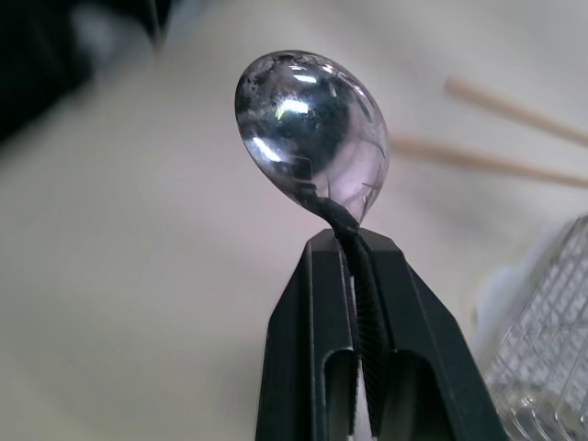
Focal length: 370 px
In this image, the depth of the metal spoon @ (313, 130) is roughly 4in.
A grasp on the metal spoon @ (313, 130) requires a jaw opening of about 2in.
